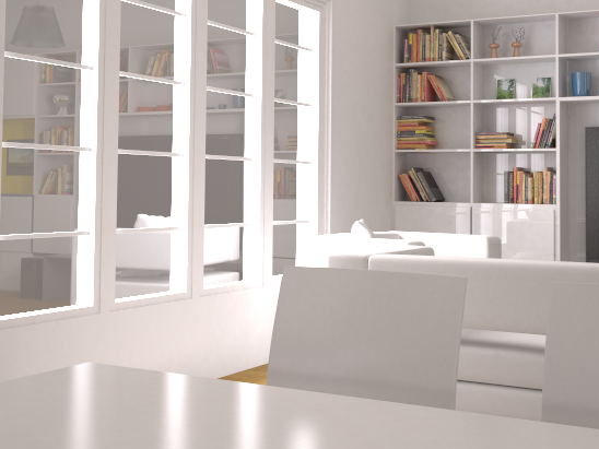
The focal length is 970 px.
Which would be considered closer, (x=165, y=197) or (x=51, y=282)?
(x=51, y=282)

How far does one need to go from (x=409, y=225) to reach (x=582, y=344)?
232 inches

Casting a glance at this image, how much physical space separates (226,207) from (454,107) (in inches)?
115

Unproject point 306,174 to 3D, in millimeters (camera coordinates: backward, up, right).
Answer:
(-6792, 353, 49)

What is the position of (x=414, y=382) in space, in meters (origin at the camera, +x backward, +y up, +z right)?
(-2.24, -0.35, 0.26)

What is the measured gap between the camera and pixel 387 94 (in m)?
7.90

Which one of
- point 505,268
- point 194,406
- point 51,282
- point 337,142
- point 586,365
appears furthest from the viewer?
point 337,142

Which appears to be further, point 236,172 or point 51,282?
point 236,172

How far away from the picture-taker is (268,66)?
6.18 m

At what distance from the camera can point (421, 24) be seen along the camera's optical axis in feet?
25.8

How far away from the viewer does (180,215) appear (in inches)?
215

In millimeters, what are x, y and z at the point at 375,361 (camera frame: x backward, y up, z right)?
(-2300, -315, 176)

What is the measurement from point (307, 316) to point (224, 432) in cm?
80

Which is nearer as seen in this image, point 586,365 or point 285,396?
point 285,396

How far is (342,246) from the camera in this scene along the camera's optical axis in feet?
18.3

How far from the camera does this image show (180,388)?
1.96 m

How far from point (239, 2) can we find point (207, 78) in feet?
2.04

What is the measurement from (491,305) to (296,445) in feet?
7.57

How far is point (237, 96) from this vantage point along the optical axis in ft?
19.5

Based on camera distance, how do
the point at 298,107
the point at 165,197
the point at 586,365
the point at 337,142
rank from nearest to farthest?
the point at 586,365 → the point at 165,197 → the point at 298,107 → the point at 337,142

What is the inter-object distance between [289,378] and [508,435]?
82 centimetres

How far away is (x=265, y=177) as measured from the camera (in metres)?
6.18

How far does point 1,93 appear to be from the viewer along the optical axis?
4.15 metres
